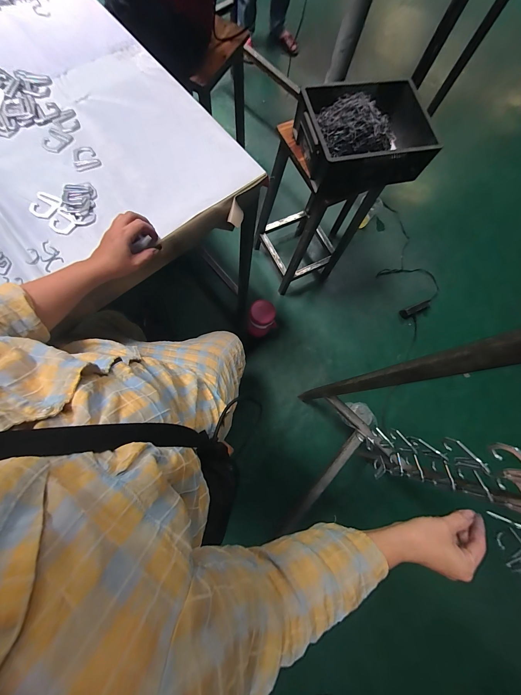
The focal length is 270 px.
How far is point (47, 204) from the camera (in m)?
0.501
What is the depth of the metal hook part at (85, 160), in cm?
53.9
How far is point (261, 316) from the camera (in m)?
1.160
